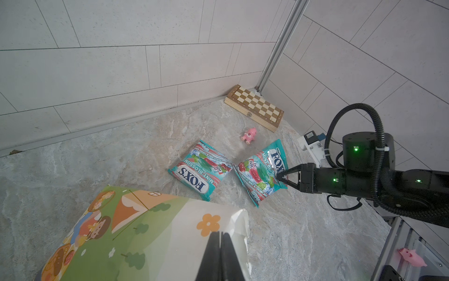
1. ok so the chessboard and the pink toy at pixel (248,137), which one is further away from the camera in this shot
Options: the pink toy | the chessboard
the chessboard
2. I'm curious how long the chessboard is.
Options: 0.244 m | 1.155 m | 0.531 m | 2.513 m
0.244 m
